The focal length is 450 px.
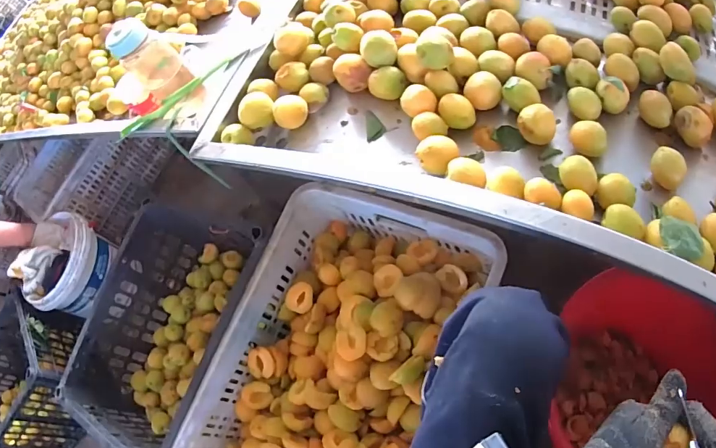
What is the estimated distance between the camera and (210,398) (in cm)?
63.9

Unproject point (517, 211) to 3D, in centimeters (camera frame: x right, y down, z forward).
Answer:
(15.4, -1.8, 41.5)

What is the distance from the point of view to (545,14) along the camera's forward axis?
0.571 meters

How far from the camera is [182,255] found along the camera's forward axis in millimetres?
957

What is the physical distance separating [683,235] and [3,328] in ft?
5.441

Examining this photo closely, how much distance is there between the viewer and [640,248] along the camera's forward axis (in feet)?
1.206

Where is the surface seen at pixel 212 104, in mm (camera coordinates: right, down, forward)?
(-207, -187, 635)

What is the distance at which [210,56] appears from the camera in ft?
2.660

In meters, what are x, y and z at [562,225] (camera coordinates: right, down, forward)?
(0.197, -0.009, 0.398)

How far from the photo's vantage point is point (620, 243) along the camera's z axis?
380 millimetres

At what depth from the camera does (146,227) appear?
847mm

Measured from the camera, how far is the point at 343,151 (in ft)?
1.878

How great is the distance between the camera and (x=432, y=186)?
46.2 centimetres
